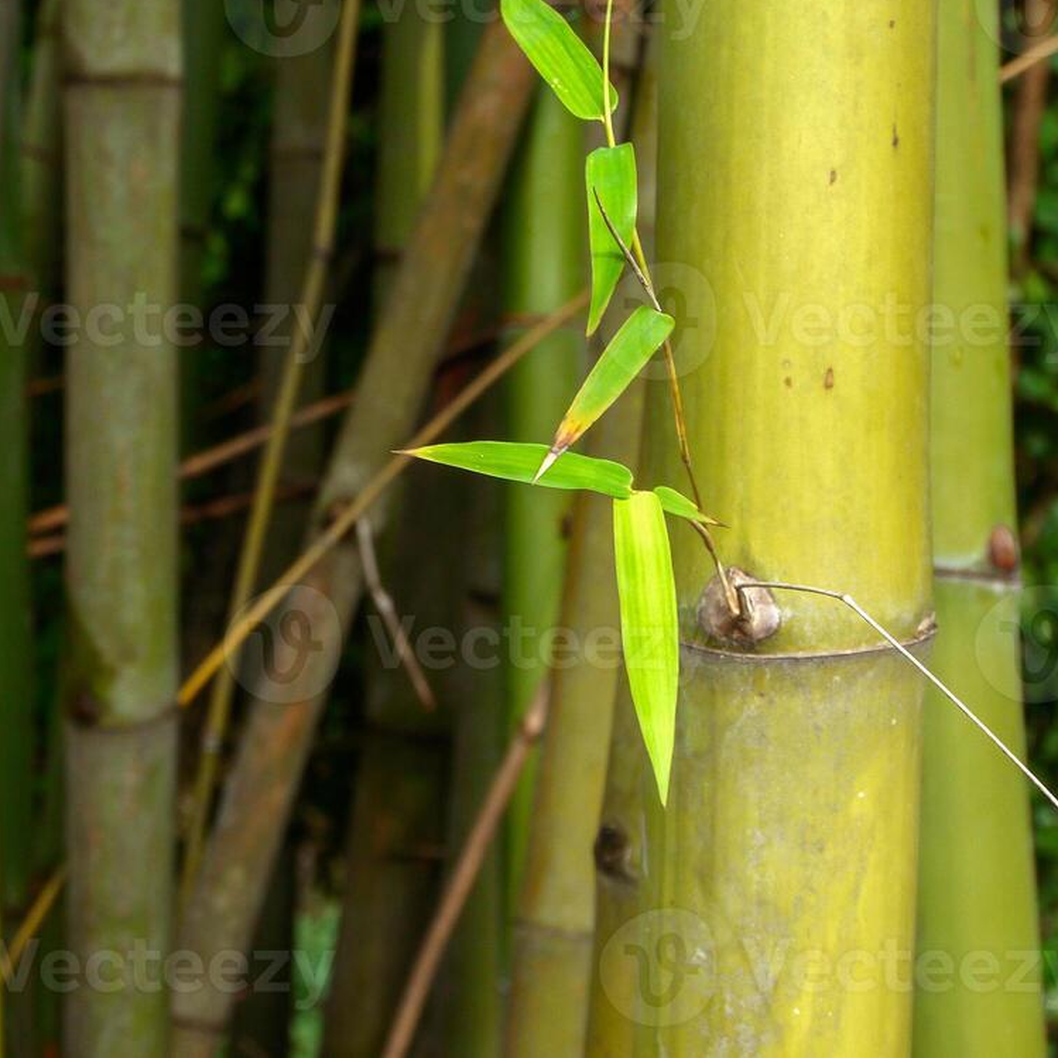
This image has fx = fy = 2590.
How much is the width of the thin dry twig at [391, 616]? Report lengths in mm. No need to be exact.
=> 8 mm
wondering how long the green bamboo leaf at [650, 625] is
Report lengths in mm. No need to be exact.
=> 89 mm
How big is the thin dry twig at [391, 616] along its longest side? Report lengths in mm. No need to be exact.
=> 91 mm
